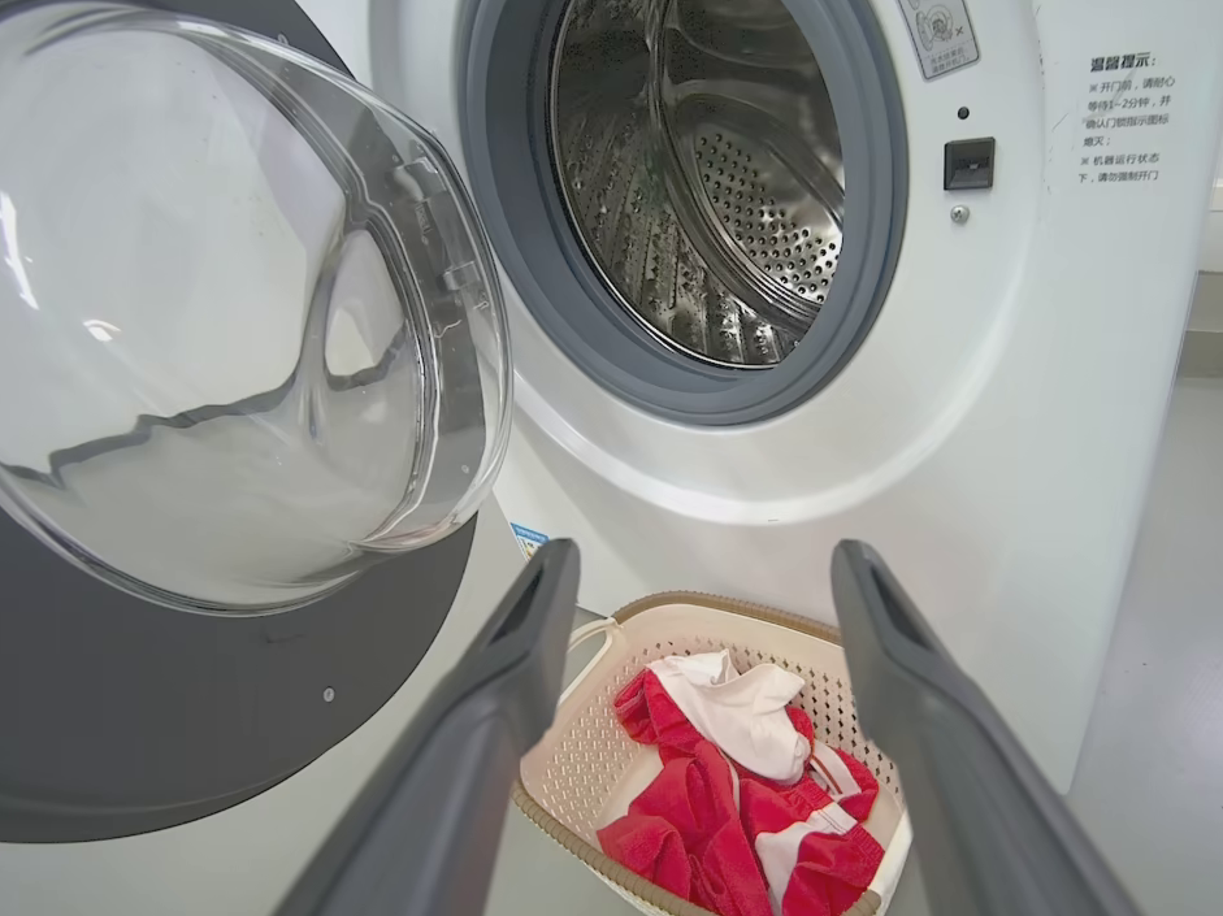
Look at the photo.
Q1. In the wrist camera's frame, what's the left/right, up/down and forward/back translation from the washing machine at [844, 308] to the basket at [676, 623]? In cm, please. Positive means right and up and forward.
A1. -9.6, -23.2, 20.5

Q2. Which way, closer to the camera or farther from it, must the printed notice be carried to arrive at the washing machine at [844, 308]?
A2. farther

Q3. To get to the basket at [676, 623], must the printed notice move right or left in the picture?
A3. left

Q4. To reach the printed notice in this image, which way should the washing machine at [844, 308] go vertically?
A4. up

